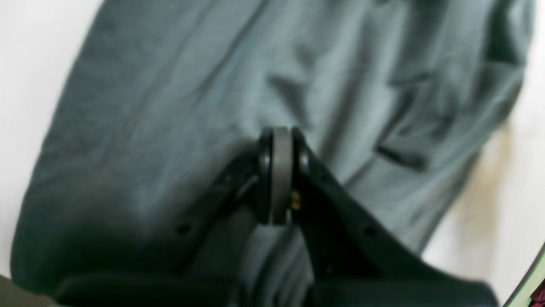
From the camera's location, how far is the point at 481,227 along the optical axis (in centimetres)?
20.8

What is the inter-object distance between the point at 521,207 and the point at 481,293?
27.3 cm

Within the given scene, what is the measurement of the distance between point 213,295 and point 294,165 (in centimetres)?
6.3

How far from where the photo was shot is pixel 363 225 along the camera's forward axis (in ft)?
0.214

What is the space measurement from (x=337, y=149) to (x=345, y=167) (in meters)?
0.013

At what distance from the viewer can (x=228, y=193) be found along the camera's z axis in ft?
0.252

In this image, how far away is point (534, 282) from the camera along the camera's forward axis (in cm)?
28.3

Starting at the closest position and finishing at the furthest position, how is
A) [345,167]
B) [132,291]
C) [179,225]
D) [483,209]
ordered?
[132,291]
[179,225]
[345,167]
[483,209]

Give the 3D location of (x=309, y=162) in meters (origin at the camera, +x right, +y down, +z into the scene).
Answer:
(0.013, 0.003, 0.092)

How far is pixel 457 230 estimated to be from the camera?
0.196 metres

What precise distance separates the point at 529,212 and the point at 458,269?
10.1 cm

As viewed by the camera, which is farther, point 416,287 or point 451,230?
point 451,230

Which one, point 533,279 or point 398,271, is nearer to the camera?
point 398,271

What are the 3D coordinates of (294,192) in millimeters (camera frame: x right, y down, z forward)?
(7, 16, 99)

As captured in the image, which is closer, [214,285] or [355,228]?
[214,285]

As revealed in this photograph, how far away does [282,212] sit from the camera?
0.101 metres

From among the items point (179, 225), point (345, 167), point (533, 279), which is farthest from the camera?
point (533, 279)

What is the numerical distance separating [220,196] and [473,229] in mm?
238

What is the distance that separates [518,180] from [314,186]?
242mm

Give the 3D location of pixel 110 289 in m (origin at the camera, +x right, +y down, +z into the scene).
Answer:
(-0.029, 0.023, 0.039)

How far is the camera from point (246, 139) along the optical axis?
0.123 metres

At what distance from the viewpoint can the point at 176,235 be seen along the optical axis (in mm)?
61

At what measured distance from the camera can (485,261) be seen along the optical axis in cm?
22.8
